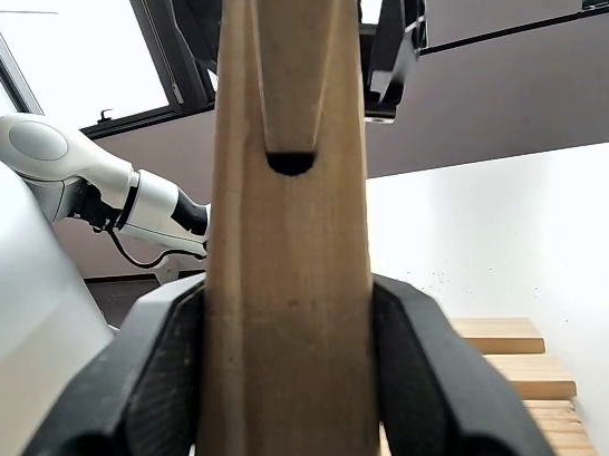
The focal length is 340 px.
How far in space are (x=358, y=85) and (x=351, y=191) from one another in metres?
0.03

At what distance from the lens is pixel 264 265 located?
80mm

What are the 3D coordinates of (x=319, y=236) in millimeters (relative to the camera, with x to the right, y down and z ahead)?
(4, 2, 83)

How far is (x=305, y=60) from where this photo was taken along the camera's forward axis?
0.222 ft

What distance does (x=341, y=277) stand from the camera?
81 mm

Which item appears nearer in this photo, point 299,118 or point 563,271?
point 299,118

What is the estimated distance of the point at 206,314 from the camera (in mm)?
79

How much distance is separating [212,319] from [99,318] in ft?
0.84

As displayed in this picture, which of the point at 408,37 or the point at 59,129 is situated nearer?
the point at 408,37

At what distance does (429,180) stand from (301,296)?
30.41 inches

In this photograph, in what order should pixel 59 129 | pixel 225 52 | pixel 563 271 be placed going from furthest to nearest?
pixel 563 271 → pixel 59 129 → pixel 225 52

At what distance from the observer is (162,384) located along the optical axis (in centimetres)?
5.9

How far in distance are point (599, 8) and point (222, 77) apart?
5.121 feet

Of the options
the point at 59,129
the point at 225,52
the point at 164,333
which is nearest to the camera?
the point at 164,333

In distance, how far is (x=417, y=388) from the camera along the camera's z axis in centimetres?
5.8

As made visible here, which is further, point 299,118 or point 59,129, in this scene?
point 59,129

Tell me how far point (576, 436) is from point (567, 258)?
0.27 metres

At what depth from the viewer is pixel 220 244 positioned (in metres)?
0.08

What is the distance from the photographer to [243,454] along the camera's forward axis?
0.228 ft

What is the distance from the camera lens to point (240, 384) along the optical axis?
74 millimetres

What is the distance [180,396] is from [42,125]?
1.125 ft

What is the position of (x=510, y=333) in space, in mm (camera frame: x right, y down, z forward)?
(208, 107, 337)

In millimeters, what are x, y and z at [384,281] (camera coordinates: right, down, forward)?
(20, 14, 85)
